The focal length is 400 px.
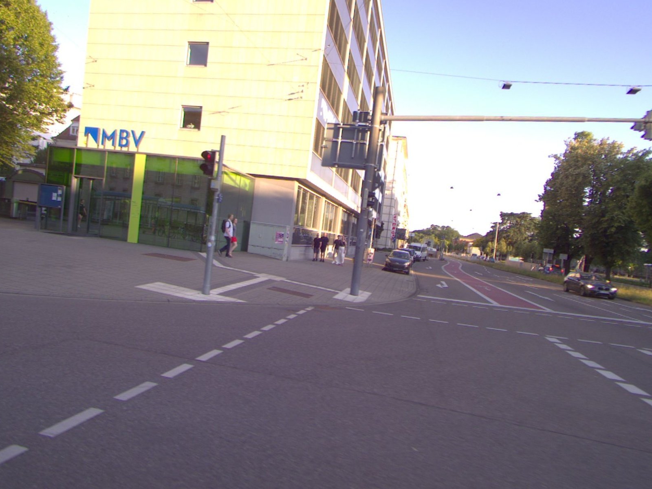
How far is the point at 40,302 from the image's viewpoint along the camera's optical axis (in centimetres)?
677

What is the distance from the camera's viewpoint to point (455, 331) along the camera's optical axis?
9182mm

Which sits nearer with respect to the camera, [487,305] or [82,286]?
[82,286]

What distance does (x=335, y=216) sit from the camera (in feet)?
112

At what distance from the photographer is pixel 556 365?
22.3ft

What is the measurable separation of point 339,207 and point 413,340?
26.8m

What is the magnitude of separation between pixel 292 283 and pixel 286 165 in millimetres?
9176

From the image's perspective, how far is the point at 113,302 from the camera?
757cm

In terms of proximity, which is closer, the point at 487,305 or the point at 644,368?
the point at 644,368

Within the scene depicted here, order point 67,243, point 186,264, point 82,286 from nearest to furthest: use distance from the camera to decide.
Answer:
point 82,286 < point 186,264 < point 67,243

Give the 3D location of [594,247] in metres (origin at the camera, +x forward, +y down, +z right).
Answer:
(49.48, 0.41, 32.93)

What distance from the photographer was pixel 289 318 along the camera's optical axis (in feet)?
27.1

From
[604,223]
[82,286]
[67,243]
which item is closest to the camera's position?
[82,286]

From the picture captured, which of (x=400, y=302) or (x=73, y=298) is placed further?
(x=400, y=302)

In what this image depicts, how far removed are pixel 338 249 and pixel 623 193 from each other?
4023 cm

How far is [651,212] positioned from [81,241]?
4385 centimetres

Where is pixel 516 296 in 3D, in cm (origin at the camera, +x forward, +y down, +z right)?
(2071, 260, 984)

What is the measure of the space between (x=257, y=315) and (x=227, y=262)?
26.4 feet

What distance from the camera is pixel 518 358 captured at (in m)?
7.02

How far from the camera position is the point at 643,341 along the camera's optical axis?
420 inches

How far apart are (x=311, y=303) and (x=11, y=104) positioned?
2482 cm

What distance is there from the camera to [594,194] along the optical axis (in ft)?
175

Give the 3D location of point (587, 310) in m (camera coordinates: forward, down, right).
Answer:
(17.41, 2.75, 11.34)
